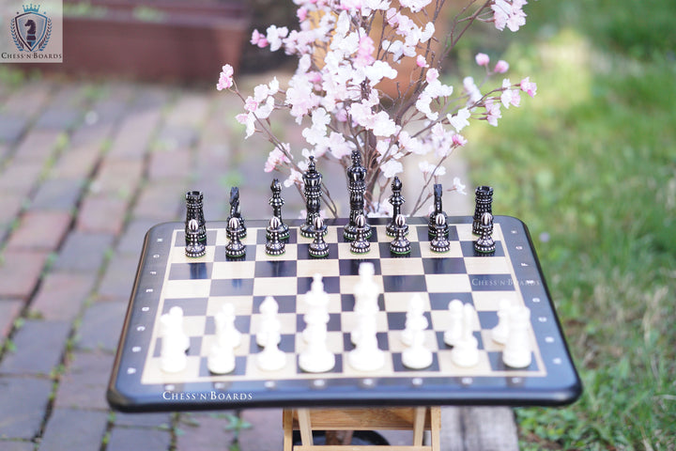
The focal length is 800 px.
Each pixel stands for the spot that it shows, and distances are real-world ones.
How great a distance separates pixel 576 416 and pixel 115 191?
2.61 meters

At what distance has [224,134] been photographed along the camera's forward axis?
484 cm

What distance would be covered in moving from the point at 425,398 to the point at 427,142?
1.10m

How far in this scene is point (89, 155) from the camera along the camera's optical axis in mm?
4539

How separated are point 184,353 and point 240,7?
420cm

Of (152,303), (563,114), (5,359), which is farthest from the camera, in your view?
(563,114)

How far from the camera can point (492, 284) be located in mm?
2039

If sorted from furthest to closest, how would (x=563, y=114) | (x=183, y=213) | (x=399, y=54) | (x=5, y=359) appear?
1. (x=563, y=114)
2. (x=183, y=213)
3. (x=5, y=359)
4. (x=399, y=54)

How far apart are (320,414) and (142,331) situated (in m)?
0.53

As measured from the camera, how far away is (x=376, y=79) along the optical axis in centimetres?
211

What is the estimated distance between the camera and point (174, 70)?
5418 mm

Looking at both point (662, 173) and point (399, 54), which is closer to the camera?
point (399, 54)

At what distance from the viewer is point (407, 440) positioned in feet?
9.20

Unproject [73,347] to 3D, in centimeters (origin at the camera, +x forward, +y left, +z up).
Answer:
(320, 106, -49)

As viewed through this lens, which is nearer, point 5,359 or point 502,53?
point 5,359

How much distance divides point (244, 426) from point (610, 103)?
321 centimetres

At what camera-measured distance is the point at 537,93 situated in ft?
16.3

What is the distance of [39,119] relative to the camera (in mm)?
4863

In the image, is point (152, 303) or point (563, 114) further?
point (563, 114)

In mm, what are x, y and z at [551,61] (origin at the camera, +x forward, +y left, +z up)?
(5406, -1446, 1109)

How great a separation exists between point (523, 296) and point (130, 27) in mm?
4067

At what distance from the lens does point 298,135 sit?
15.5 feet

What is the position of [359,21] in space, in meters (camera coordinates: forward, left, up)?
(2.25, -0.06, 0.57)
